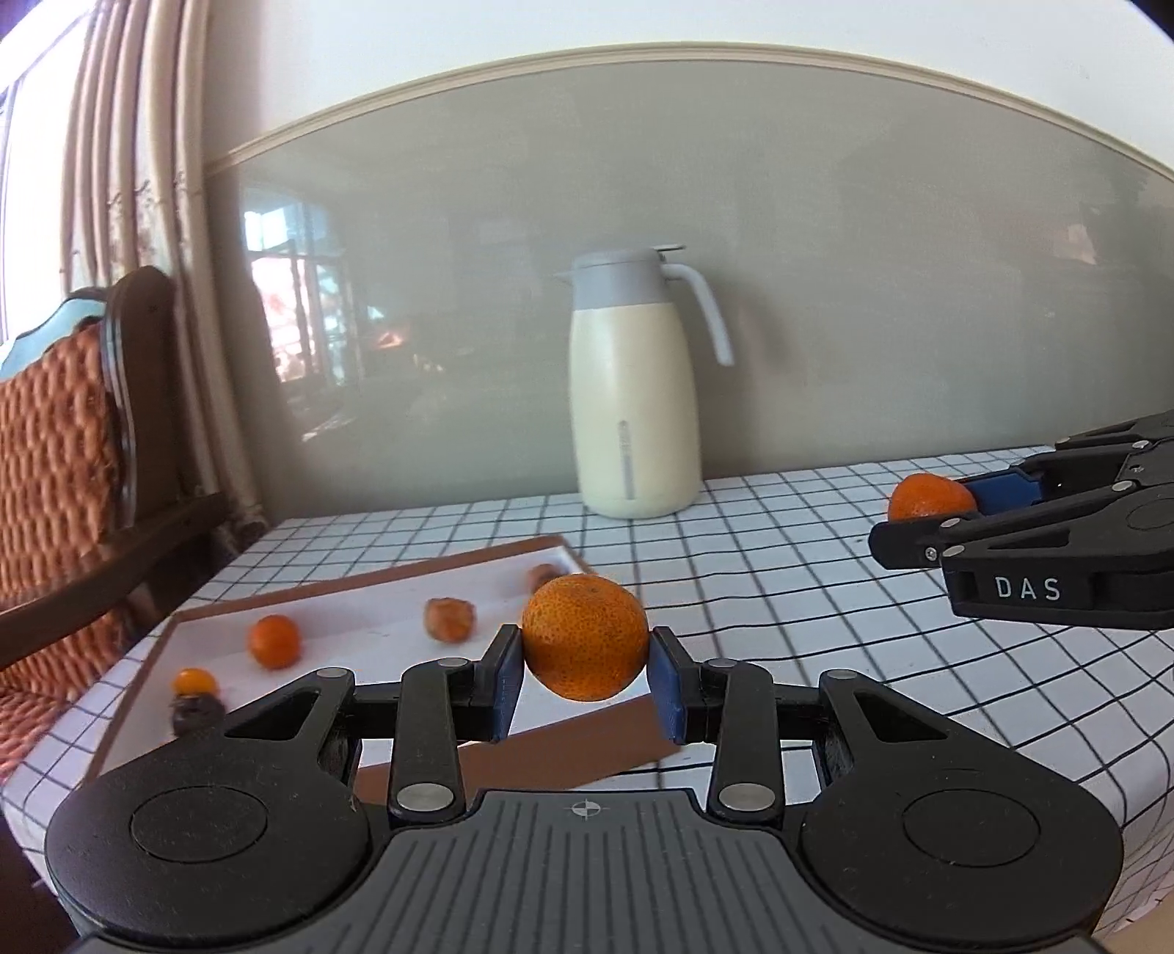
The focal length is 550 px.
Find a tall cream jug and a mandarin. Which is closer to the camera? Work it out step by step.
Tall cream jug: pixel (633, 398), depth ≈ 53.1 cm
Mandarin: pixel (585, 630), depth ≈ 14.1 cm
Comparison: 14.1 < 53.1
Closer: mandarin
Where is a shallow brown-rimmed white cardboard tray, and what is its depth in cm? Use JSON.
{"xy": [365, 624], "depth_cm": 40.3}
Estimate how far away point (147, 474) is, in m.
0.544
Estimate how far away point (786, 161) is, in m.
0.564
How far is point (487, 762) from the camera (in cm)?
22.6
